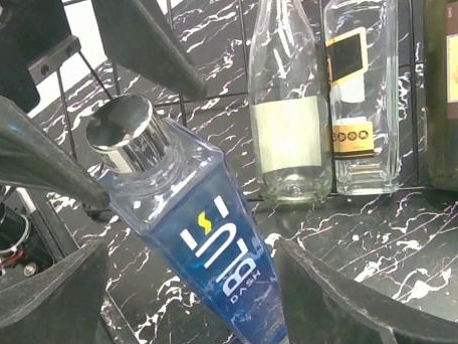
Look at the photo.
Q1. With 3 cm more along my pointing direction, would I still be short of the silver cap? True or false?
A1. True.

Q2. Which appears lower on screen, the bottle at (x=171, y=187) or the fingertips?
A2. The fingertips.

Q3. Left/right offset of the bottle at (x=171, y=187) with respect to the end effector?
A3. Left by 1.1 cm.

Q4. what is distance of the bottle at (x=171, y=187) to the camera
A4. Roughly 20.0 cm.

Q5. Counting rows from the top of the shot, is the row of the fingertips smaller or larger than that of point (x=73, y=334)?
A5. Smaller.

